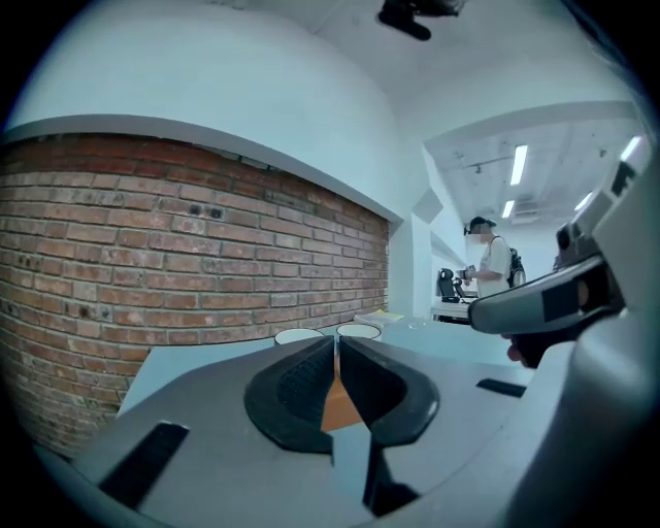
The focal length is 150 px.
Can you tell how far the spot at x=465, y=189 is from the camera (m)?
~2.799 meters.
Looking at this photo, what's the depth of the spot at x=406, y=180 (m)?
~1.036 meters.
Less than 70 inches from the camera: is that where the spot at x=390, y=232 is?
Yes.
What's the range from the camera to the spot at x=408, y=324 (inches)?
~29.8 inches.
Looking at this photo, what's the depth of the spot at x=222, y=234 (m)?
~0.454 meters.
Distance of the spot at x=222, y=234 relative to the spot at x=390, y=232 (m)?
~1.055 meters.
